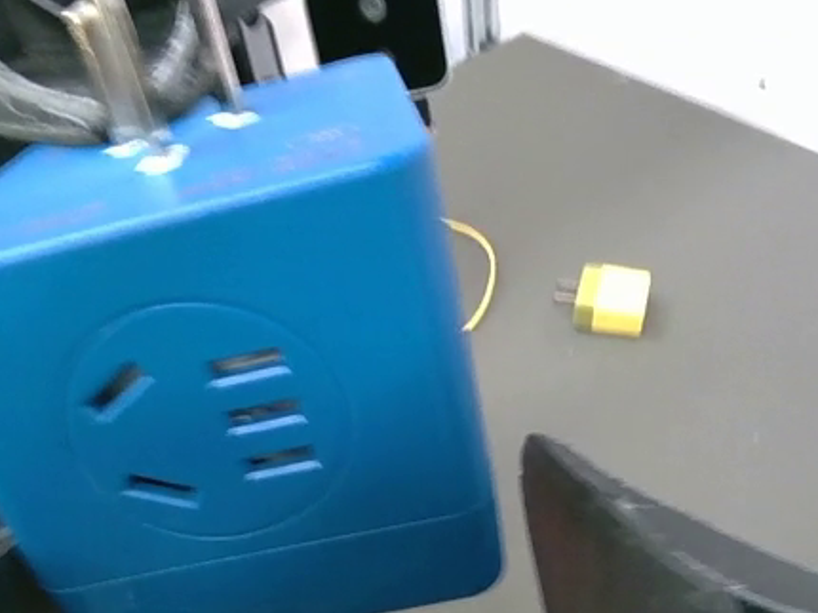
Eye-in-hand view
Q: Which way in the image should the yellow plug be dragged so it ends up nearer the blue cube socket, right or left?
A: left
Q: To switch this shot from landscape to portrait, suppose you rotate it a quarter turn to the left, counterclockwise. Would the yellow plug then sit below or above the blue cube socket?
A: above
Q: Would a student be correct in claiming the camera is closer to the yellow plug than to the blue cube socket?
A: no
